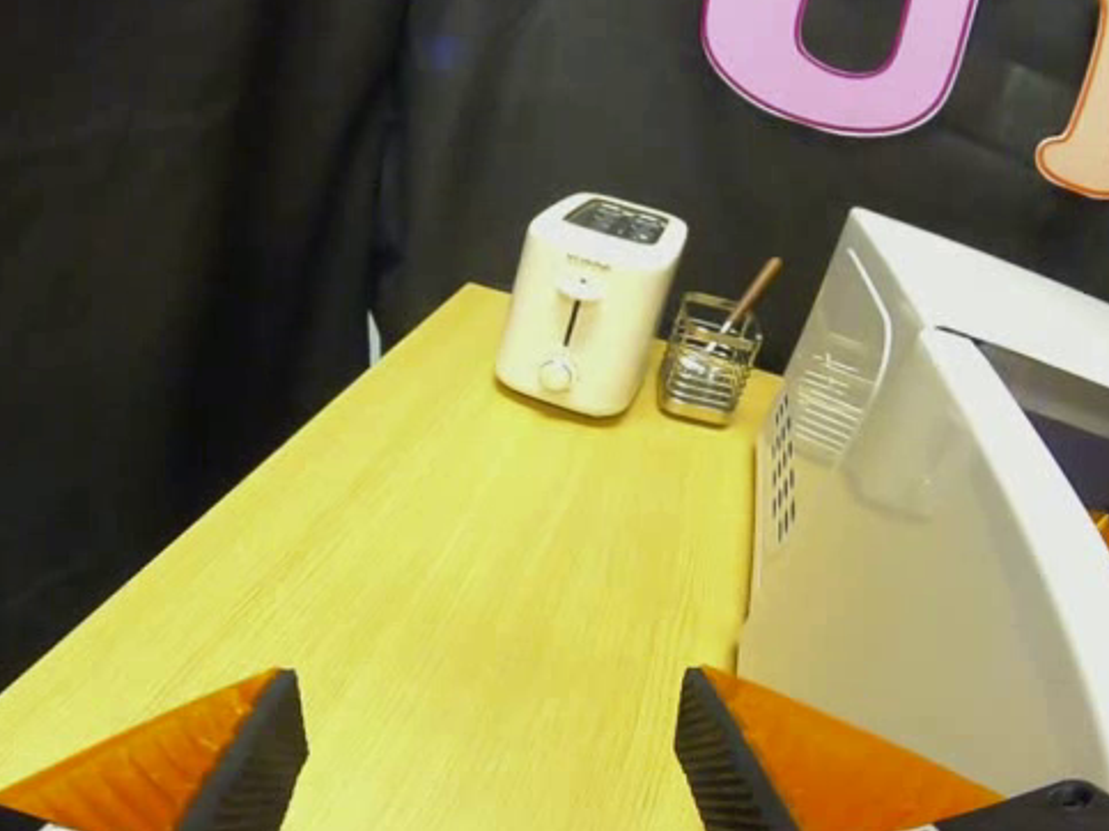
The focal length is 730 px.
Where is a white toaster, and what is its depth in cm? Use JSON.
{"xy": [593, 265], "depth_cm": 56.6}
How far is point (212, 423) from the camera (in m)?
0.767
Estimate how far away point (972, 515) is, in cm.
20.4
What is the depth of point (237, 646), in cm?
34.0
